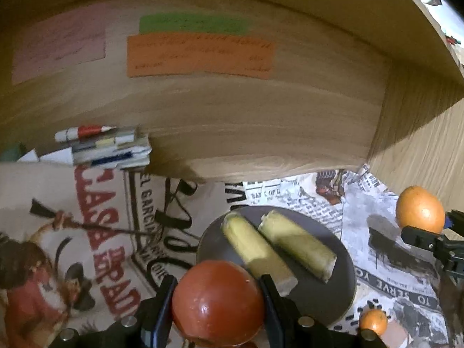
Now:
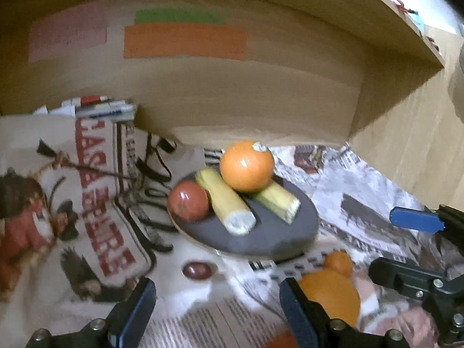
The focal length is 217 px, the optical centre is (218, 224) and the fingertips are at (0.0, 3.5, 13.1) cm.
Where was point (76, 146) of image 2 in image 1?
[80, 204]
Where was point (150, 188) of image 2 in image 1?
[169, 238]
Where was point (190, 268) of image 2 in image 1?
out of view
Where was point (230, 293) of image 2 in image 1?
out of view
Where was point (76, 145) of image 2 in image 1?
[79, 202]
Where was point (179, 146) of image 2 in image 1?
[199, 185]
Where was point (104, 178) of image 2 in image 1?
[118, 236]
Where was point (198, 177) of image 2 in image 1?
[226, 228]
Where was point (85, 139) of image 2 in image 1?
[90, 195]
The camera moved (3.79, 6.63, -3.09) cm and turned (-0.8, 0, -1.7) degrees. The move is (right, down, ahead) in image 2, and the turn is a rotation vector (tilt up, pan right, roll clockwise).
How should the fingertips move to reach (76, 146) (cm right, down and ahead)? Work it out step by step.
Match in image 1: (80, 204)
Lens distortion: too large to triangulate
Estimated depth ~ 20.4 cm
Right of the camera ~ -16.7 cm
Down from the camera ~ -9.2 cm
Offset = (right, down, depth) - fingertips = (-16.7, -9.2, 20.4) - (0.0, 3.5, 13.1) = (-16.7, -12.7, 7.3) cm
Between the fingers? no
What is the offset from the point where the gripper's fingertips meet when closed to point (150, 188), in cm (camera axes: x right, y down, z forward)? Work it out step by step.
Match in image 1: (169, 238)
Lens distortion: small
Corrected for the turn = (169, 238) rotated by (0.8, 0, 1.7) degrees = (169, 234)
Shift in y = 234 - 188 = 46 px
Pixels from centre = 234 - 224 = 10 px
Depth = (focal length * move down - pixels from centre * move ahead) / shift = (217 * 6.63 - 10 * (-3.09)) / 46 = (1438.71 - (-30.9)) / 46 = 1469.61 / 46 = 31.9 cm
Right of the camera ~ -10.5 cm
Down from the camera ~ -5.5 cm
Offset = (right, down, depth) - fingertips = (-10.5, -5.5, 31.9) - (0.0, 3.5, 13.1) = (-10.5, -9.0, 18.8) cm
Between the fingers? no
